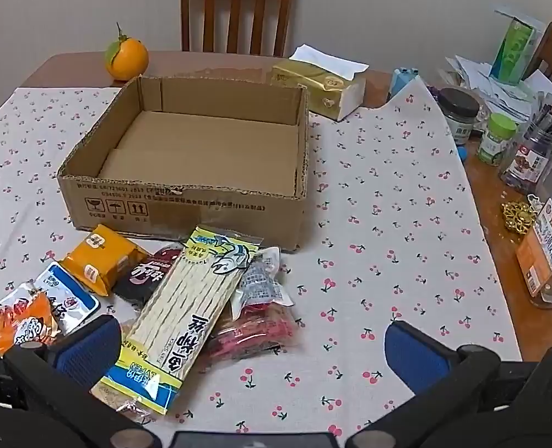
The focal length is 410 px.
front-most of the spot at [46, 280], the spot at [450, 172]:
spot at [46, 280]
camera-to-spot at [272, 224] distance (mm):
406
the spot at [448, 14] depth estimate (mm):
1263
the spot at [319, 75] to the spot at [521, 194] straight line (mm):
374
